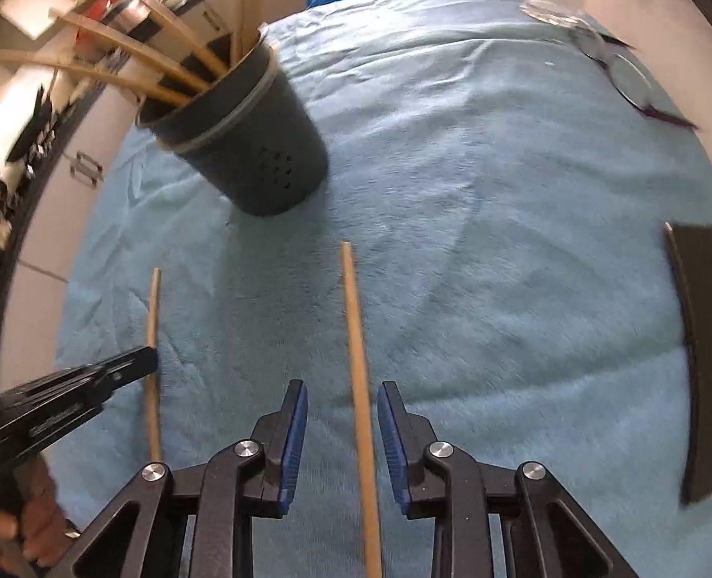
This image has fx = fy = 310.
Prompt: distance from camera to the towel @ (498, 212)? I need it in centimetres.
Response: 14.9

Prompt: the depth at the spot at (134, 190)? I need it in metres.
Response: 0.273

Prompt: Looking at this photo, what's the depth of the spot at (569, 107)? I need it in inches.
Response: 6.1

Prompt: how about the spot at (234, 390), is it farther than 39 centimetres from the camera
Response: No

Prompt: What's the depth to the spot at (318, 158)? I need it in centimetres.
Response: 17.9

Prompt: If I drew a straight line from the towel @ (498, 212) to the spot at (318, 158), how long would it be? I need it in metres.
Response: 0.109

